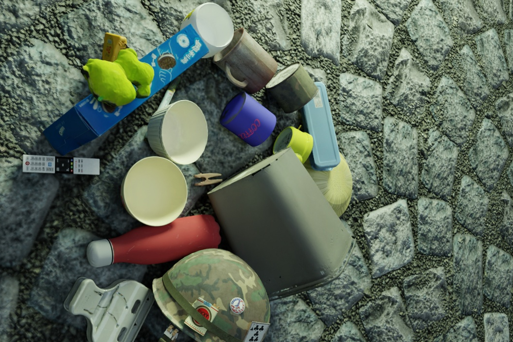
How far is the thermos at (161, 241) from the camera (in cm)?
78.8
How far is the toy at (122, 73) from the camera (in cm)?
59.3
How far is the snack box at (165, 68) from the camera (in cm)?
71.7
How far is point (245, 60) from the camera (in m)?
0.863
